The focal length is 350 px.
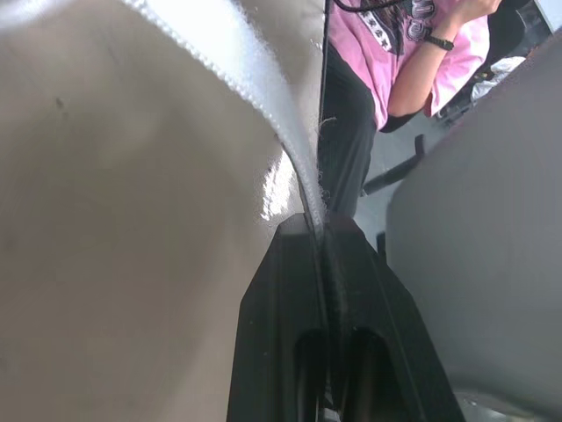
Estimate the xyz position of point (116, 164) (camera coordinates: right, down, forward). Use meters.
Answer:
(-0.051, -0.013, 0.107)

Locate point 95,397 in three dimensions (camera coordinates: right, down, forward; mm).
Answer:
(-41, 42, 75)

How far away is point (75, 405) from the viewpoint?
72 mm

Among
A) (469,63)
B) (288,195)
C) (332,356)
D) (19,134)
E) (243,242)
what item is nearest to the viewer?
(332,356)

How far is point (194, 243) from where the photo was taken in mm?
113

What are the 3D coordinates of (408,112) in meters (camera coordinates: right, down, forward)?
(0.376, -0.285, 1.029)

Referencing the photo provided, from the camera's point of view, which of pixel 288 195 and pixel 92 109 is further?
pixel 288 195

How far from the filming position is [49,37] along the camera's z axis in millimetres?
111

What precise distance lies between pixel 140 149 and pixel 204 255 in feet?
0.136

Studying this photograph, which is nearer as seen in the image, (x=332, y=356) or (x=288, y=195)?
(x=332, y=356)

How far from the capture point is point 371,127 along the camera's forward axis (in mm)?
664

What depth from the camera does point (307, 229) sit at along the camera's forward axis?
0.261 feet

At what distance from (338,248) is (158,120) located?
8.9cm

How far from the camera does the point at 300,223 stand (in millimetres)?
82

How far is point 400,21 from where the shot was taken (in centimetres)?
89.7

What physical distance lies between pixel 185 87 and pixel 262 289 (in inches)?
4.38

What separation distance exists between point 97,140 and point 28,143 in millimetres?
18

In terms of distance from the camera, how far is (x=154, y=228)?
106 millimetres

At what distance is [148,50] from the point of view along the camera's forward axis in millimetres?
142

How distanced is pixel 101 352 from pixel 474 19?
1128 millimetres

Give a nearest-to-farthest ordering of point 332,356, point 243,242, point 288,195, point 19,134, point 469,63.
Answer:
point 332,356, point 19,134, point 243,242, point 288,195, point 469,63

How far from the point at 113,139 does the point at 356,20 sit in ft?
3.018
